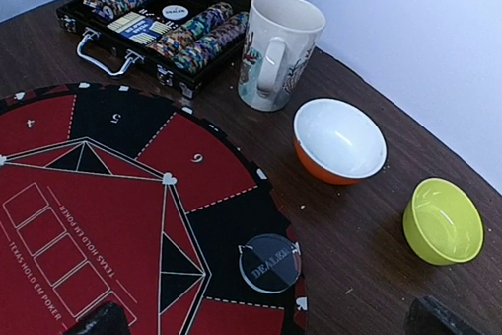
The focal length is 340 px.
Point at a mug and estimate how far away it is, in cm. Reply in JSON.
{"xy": [276, 9], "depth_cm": 41.3}
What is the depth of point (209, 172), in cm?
37.1
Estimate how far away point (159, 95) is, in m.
0.426
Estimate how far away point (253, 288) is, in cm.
29.8
